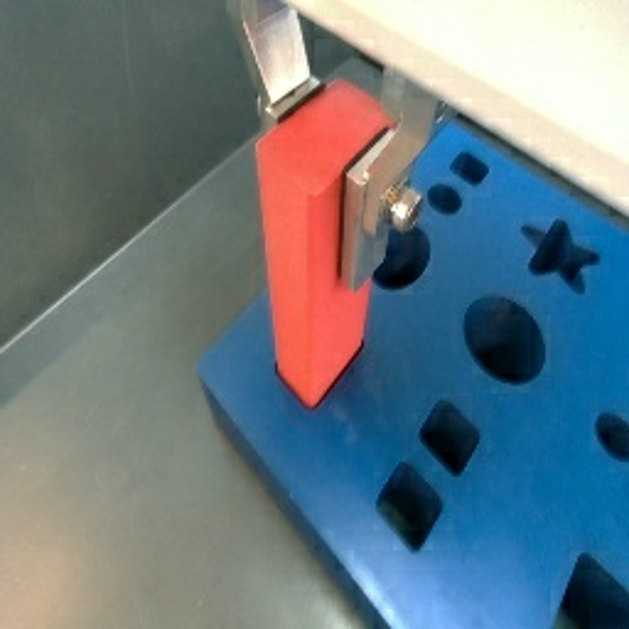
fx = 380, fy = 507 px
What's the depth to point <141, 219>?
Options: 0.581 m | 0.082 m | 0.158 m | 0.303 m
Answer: 0.303 m
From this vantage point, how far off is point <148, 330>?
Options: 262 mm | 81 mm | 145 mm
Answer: 262 mm
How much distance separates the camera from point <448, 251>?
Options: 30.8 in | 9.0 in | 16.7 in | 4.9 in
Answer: 9.0 in
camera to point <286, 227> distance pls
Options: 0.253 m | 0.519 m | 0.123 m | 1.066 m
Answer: 0.123 m
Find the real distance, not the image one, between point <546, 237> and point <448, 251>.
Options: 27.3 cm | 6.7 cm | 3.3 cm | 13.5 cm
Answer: 6.7 cm
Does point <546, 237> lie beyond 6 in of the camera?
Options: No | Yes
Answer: Yes
